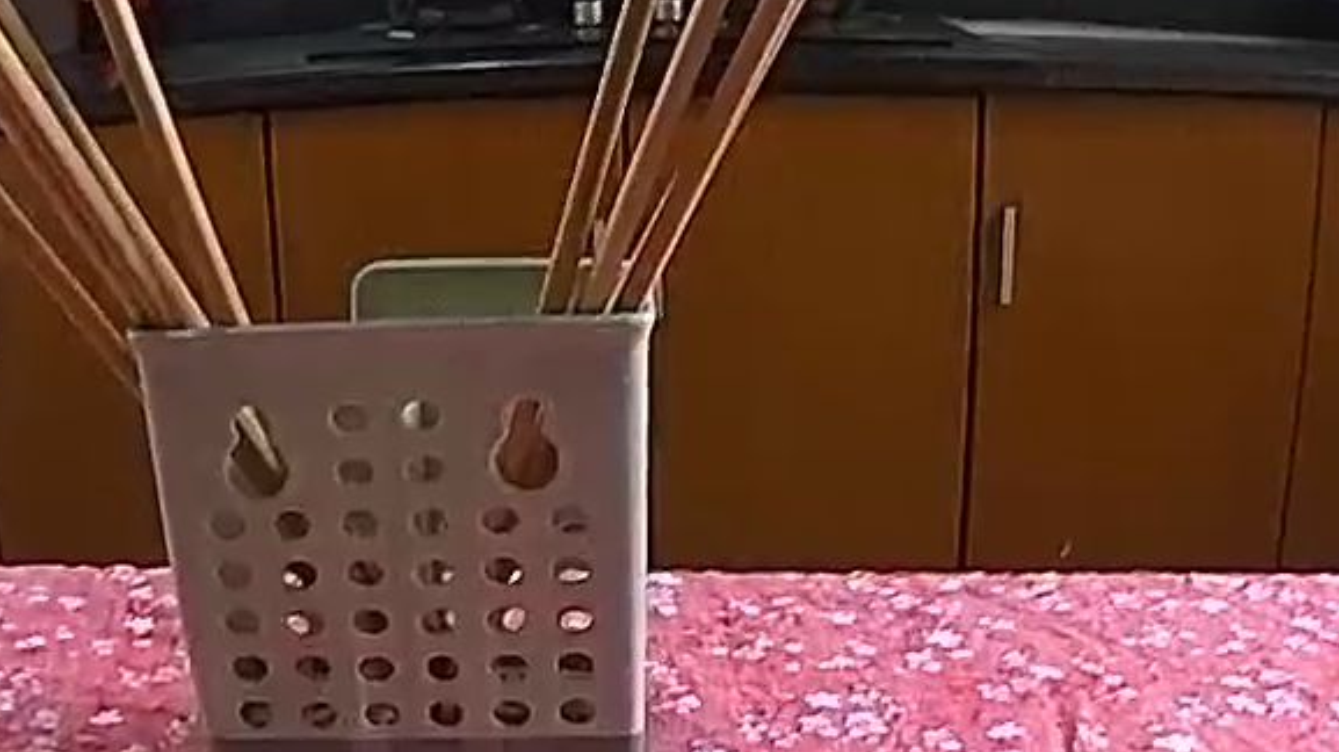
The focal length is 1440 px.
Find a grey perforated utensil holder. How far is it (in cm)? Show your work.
Location: (407, 620)
Opposite edges: (172, 569), (643, 559)
Apparent size = √((643 − 172)² + (569 − 559)²) = 471 px
Real size ≈ 12.6 cm
Depth = focal length × real size ÷ apparent size = 1440 × 12.6 ÷ 471 = 38.5 cm
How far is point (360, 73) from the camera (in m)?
1.408
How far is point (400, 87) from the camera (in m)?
1.413
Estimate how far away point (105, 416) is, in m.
1.515
